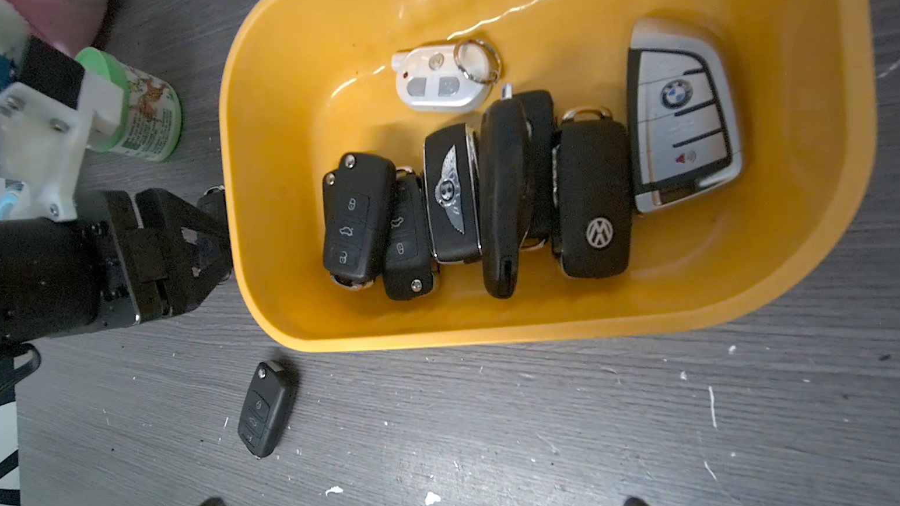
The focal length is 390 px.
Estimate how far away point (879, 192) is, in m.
0.146
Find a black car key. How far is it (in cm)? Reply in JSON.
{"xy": [593, 145], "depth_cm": 16.6}
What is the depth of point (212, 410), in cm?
33.7
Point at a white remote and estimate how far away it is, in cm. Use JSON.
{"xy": [686, 154], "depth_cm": 15.6}
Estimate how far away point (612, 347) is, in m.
0.190
